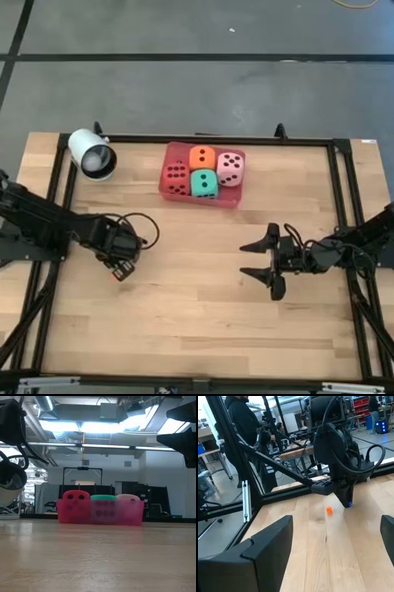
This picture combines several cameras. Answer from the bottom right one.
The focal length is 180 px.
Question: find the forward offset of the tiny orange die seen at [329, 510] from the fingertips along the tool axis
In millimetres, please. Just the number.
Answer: 339

